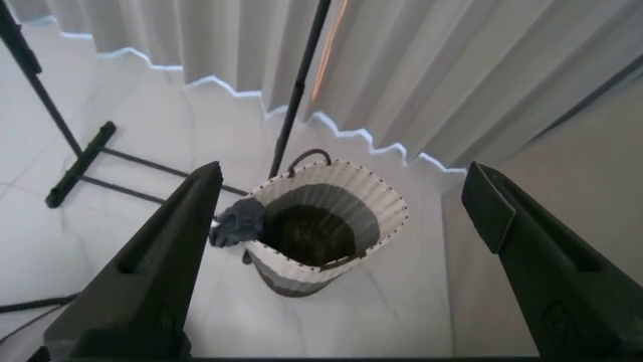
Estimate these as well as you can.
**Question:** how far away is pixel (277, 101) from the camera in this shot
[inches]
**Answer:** Maybe 62.7in.

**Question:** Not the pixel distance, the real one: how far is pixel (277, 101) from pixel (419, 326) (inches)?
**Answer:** It comes to 46.9in.

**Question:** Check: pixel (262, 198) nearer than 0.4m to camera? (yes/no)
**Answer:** No.

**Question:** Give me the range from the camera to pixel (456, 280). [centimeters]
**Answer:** The camera is 140.0cm from pixel (456, 280).

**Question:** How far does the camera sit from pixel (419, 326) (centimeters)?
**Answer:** Depth: 129.6cm.

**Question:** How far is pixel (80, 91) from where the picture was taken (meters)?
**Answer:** I'd say 1.402m.

